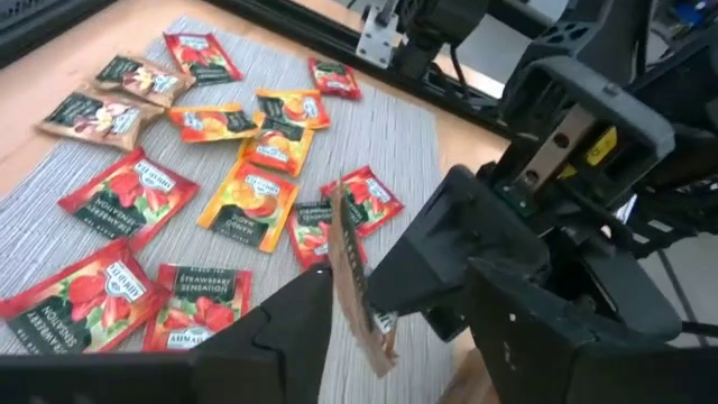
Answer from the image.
(1) Tell me: the point at (x=35, y=126) or the point at (x=275, y=313), which is nearer the camera?
A) the point at (x=35, y=126)
B) the point at (x=275, y=313)
Solution: B
(2) Tell me: the point at (x=374, y=34) or the point at (x=166, y=170), which is nearer the camera?
A) the point at (x=374, y=34)
B) the point at (x=166, y=170)
Solution: B
(3) Tell me: the point at (x=136, y=55) or the point at (x=570, y=60), which is nearer the camera?
A) the point at (x=570, y=60)
B) the point at (x=136, y=55)
Solution: A
(4) distance from the point at (x=136, y=55) to the point at (x=374, y=34)?
A) 331 mm
B) 889 mm
C) 543 mm
Solution: A
(5) How far off is the point at (x=570, y=60) from the point at (x=275, y=313)?
A) 137 mm
B) 657 mm
C) 1440 mm
D) 300 mm
Solution: A
(6) What's the z-distance of the point at (x=569, y=93) from the camera?
A) 284 mm
B) 130 mm
C) 620 mm
Solution: B
(7) Taking depth into account, what's the distance between the point at (x=569, y=93) and the point at (x=35, y=126)?
A) 188 mm
B) 132 mm
C) 266 mm
D) 378 mm
Solution: D
